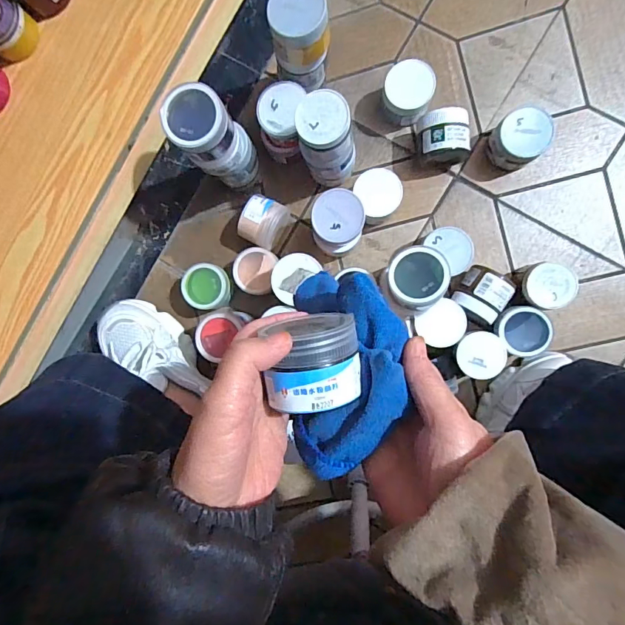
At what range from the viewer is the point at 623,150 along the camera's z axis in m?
0.57

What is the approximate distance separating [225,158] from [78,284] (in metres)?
0.24

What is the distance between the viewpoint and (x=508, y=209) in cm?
57.8

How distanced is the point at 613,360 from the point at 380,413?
0.45 meters

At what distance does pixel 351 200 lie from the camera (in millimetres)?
492

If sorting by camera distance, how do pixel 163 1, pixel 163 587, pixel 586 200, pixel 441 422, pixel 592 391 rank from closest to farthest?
pixel 163 587
pixel 441 422
pixel 592 391
pixel 163 1
pixel 586 200

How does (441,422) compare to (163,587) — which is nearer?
(163,587)

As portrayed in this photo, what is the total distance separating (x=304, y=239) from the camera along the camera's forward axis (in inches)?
23.48

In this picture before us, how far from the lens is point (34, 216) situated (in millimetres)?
501

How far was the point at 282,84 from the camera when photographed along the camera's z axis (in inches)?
19.81

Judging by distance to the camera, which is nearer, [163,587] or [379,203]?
[163,587]

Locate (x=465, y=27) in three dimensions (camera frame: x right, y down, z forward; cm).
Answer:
(19.4, -36.4, 57.4)

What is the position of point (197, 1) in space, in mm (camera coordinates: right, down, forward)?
(-129, -345, 476)

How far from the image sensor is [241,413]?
0.732ft

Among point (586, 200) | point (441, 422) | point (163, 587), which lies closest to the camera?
point (163, 587)

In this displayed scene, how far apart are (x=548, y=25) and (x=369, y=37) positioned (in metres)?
0.22

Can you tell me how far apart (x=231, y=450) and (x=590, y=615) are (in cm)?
16.5

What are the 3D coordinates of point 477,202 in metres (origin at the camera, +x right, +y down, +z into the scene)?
(0.210, -0.142, 0.580)

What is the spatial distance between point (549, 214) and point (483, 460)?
1.502ft

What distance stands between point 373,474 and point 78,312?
1.519ft

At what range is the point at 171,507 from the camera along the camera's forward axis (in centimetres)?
20.8

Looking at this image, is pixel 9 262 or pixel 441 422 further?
pixel 9 262

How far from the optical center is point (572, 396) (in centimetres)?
43.0
